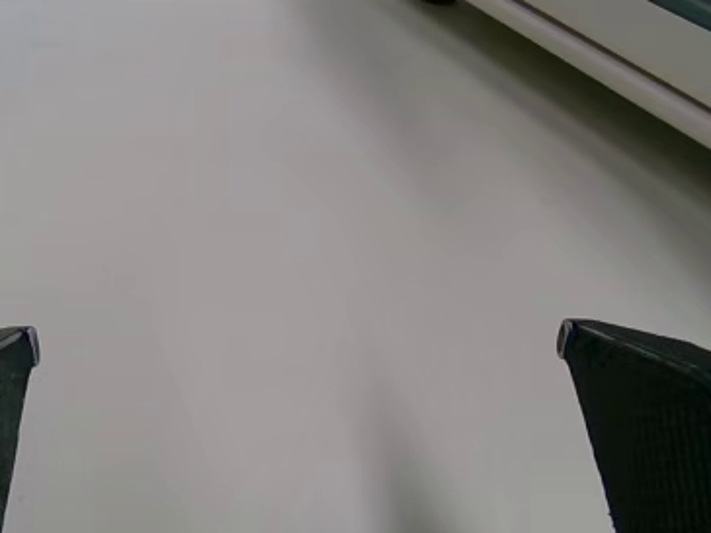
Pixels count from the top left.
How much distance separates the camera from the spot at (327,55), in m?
0.321 m

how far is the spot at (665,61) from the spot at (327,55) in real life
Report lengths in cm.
13.0 cm

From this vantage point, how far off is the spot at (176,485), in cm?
13.9 cm

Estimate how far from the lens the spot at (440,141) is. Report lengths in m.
0.268 m

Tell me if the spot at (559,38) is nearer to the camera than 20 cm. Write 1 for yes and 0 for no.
0

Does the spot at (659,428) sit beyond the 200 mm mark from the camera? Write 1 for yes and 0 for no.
0

